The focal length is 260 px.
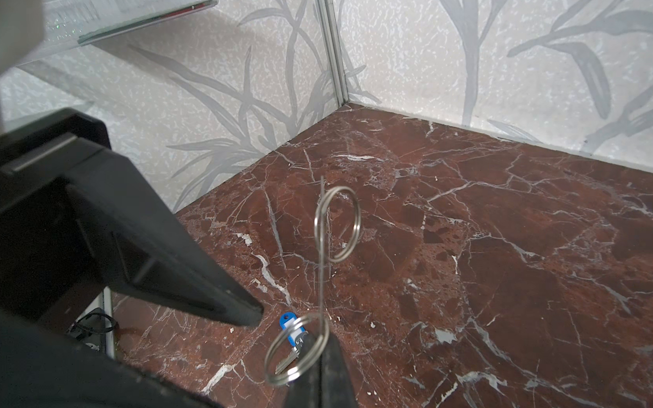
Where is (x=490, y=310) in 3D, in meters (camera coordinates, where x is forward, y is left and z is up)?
(0.306, -0.182, -0.111)

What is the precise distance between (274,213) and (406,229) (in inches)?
9.70

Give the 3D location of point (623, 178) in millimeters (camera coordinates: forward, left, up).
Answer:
(385, -415, 34)

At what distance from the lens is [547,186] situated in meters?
0.407

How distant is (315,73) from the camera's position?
2.532 feet

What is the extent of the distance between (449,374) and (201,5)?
24.82 inches

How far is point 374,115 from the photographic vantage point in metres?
0.698

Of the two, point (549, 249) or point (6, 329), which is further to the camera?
point (549, 249)

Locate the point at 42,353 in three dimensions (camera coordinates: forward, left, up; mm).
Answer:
(60, 67, -33)

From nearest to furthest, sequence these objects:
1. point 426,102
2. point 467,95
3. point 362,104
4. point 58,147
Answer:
point 58,147 < point 467,95 < point 426,102 < point 362,104

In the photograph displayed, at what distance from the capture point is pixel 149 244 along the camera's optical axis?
88 millimetres

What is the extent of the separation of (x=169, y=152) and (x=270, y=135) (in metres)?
0.267

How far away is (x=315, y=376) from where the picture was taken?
72mm

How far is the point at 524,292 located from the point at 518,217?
0.111 m

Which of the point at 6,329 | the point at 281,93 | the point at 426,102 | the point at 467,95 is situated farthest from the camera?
the point at 281,93

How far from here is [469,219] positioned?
0.398m

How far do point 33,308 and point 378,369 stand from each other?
28.6cm

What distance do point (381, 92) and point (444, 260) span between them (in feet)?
1.694

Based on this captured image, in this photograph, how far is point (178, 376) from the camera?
334mm

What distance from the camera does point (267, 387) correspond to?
0.302 metres

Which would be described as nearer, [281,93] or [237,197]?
[237,197]

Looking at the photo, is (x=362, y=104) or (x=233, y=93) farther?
(x=362, y=104)

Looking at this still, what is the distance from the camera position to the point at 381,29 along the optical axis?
625 millimetres
